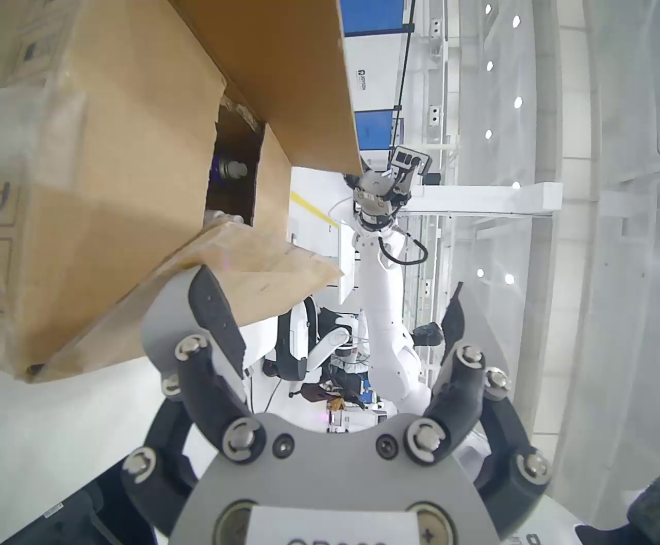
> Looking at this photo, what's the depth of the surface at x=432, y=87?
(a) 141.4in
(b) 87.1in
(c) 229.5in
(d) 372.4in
(c) 229.5in
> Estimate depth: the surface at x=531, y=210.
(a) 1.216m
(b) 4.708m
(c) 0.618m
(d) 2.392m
(b) 4.708m
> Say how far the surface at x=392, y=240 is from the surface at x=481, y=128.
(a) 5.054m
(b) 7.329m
(b) 7.329m
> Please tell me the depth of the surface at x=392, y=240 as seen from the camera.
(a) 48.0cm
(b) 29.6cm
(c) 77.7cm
(a) 48.0cm
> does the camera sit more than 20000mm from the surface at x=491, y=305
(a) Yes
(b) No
(b) No
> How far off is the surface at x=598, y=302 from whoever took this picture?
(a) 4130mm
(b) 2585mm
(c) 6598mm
(a) 4130mm
